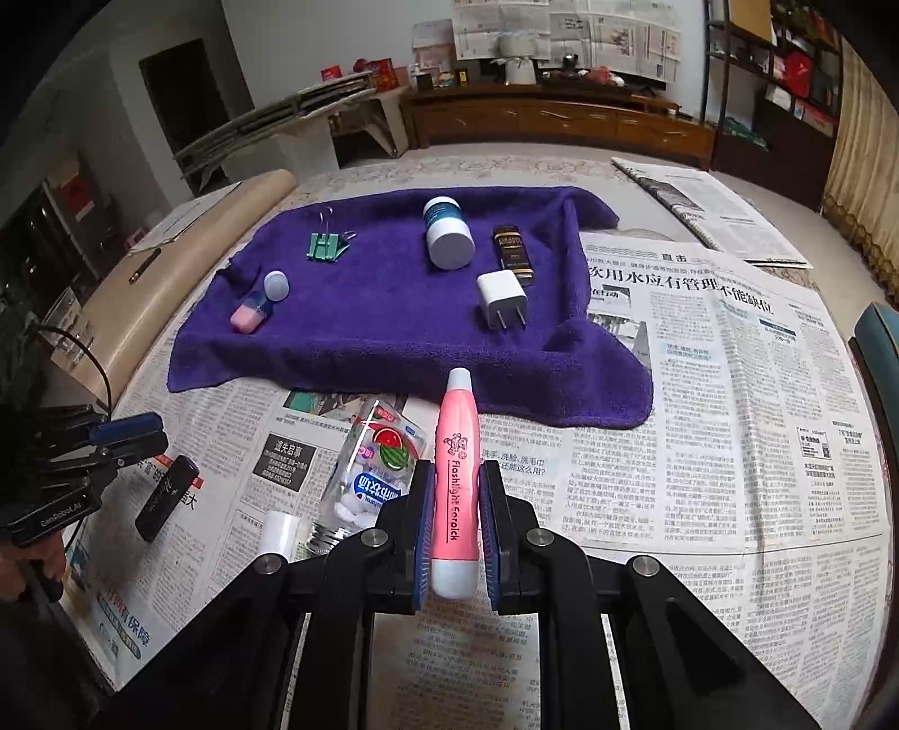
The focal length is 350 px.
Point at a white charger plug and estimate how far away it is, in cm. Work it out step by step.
Position in the image: (504, 300)
Opposite edges: (481, 303), (526, 295)
Size in the image = √((526 − 481)² + (303 − 295)²) = 46 px
True size ≈ 2.8 cm
Distance from the camera = focal length × true size ÷ size in the image = 350 × 2.8 ÷ 46 = 21.3 cm
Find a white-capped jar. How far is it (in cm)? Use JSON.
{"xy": [450, 244], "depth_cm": 24.7}
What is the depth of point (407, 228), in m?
0.32
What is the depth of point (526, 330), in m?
0.22
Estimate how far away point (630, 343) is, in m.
0.21
